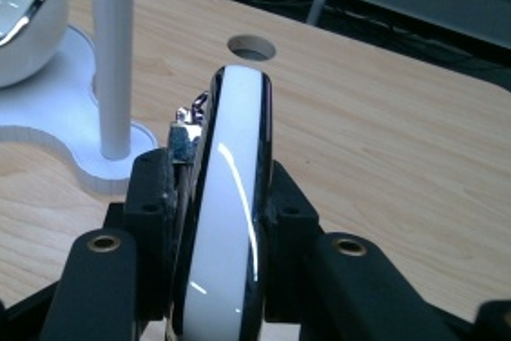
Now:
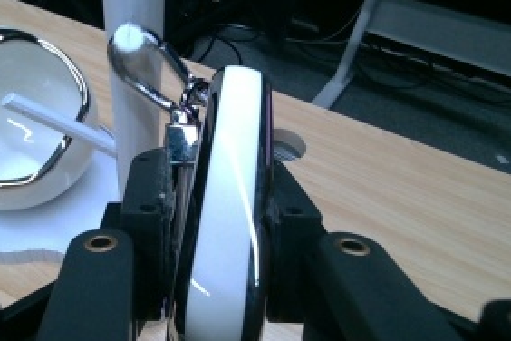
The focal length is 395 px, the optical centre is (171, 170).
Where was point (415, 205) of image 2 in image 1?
[380, 97]
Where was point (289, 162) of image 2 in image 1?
[260, 62]
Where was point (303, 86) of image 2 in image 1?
hidden
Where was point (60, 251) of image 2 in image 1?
[32, 127]
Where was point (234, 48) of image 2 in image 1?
hidden
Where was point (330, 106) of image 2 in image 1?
hidden
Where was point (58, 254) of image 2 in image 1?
[31, 132]
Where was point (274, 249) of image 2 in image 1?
on the gripper
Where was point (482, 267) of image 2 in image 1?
[440, 145]
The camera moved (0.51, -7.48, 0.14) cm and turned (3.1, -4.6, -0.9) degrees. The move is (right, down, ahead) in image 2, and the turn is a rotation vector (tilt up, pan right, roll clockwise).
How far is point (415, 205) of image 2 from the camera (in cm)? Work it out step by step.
In image 1: (380, 97)
Lens distortion: small
Without the rotation = (380, 97) rotated by (-3.1, 4.6, 0.9) degrees = (421, 120)
Shift in y = 120 - 205 = -85 px
Pixels from centre = 120 - 170 = -50 px
Depth = (focal length * move down - pixels from centre * move ahead) / shift = (395 * (-7.48) - (-50) * 0.14) / (-85) = (-2954.6 - (-7)) / (-85) = -2947.6 / (-85) = 34.7 cm
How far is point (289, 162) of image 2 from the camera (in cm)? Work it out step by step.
In image 1: (260, 62)
Lens distortion: small
Without the rotation = (260, 62) rotated by (-3.1, 4.6, 0.9) degrees = (294, 84)
Shift in y = 84 - 162 = -78 px
Pixels from centre = 84 - 170 = -86 px
Depth = (focal length * move down - pixels from centre * move ahead) / shift = (395 * (-7.48) - (-86) * 0.14) / (-78) = (-2954.6 - (-12.04)) / (-78) = -2942.56 / (-78) = 37.7 cm
